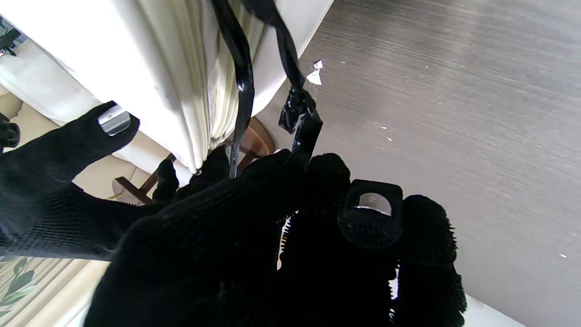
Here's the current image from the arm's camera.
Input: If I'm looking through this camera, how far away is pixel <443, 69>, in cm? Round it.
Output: 13 cm or so.
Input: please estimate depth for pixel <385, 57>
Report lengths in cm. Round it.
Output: Approximately 15 cm.
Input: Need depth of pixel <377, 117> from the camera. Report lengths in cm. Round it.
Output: I'd say 19 cm.
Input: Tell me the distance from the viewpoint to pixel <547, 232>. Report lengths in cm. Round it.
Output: Estimated at 19 cm.
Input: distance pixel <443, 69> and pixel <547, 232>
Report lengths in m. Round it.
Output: Roughly 0.17 m in a straight line.
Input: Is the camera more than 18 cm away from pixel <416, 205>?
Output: no
